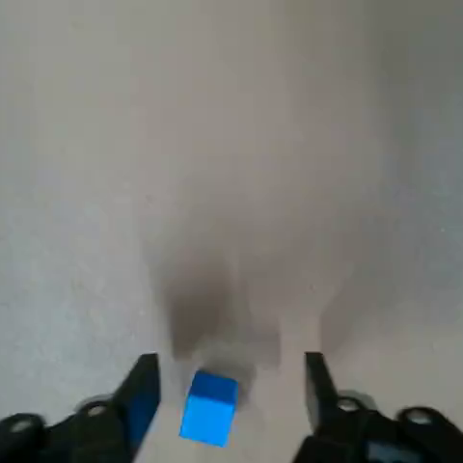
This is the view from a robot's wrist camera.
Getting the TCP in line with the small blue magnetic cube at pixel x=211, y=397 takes 0.4 inches left and 0.5 inches down.
